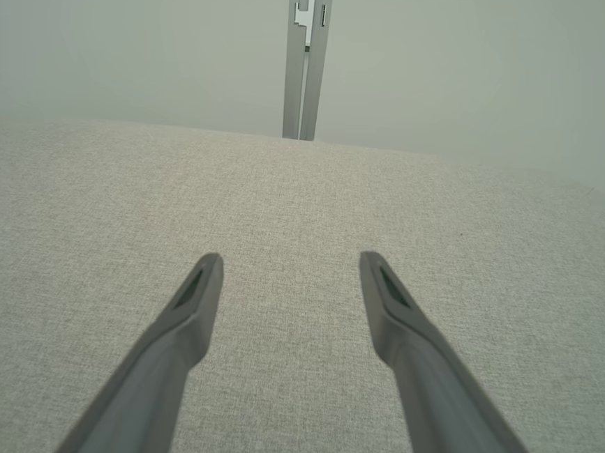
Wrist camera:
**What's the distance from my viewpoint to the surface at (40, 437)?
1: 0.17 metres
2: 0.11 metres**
1

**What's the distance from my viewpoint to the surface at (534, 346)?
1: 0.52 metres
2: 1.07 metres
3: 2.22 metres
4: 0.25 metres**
4

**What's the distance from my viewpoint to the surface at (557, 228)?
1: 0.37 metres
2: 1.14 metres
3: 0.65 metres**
1

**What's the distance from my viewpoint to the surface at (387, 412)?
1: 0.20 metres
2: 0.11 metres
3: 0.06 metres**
1

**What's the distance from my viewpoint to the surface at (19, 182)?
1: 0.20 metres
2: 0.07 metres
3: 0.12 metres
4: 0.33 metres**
4

